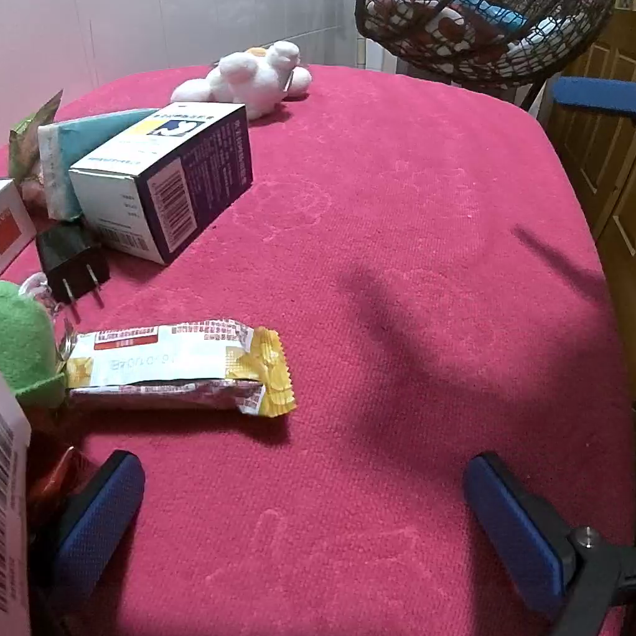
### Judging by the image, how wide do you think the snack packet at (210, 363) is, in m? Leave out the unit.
0.024

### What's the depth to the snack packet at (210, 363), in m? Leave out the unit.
0.100

